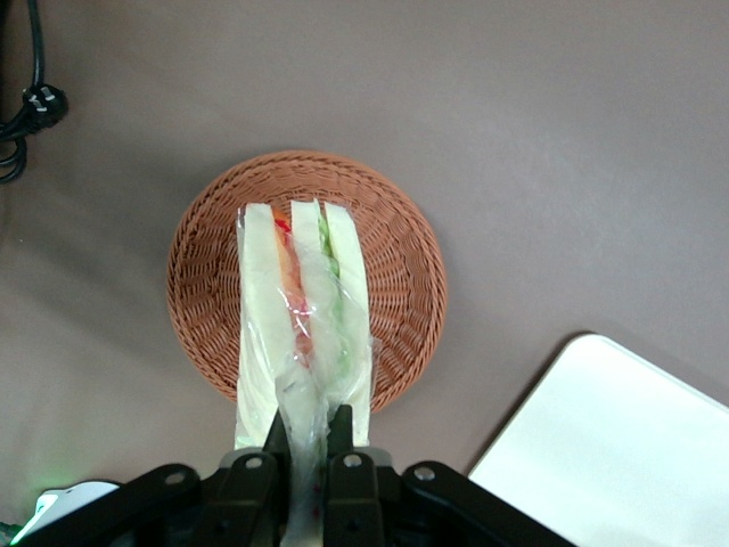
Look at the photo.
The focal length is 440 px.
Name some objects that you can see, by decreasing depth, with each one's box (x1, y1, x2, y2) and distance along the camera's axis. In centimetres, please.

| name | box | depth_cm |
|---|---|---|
| white tray | [470, 335, 729, 547] | 53.5 |
| brown wicker basket | [167, 150, 447, 411] | 48.7 |
| black power cable | [0, 0, 68, 185] | 45.7 |

